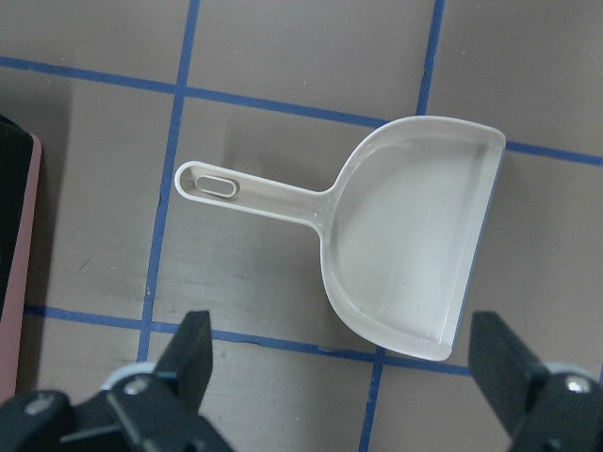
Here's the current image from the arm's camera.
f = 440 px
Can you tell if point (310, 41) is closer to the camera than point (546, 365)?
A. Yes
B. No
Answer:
B
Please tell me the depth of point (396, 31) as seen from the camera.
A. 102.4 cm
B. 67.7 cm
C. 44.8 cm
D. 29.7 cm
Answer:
C
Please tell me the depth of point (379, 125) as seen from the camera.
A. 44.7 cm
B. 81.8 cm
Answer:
A
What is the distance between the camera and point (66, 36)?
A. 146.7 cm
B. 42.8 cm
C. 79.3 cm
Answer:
B
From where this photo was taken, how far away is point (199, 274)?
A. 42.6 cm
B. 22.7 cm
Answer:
A
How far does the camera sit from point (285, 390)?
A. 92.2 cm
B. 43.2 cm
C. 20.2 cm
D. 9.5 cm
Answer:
B
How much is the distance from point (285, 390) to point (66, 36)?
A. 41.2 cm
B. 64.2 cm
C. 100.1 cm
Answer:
A
